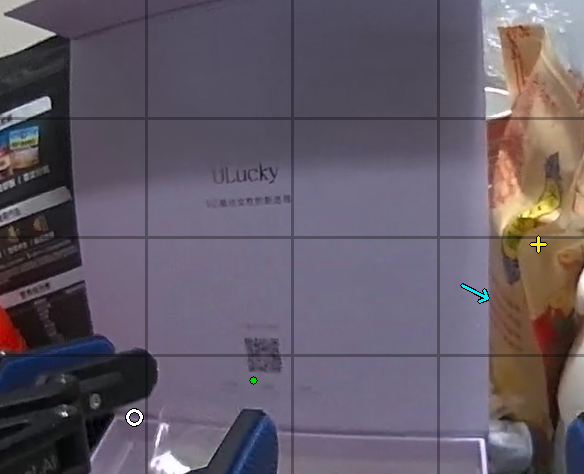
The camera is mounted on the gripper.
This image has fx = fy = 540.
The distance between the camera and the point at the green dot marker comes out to 27.5 cm.
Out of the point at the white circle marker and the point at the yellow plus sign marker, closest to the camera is the point at the yellow plus sign marker.
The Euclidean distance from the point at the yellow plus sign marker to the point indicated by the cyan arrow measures 3.4 cm.
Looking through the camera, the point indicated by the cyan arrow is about 23.0 cm away.
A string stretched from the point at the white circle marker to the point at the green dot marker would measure 9.0 cm.
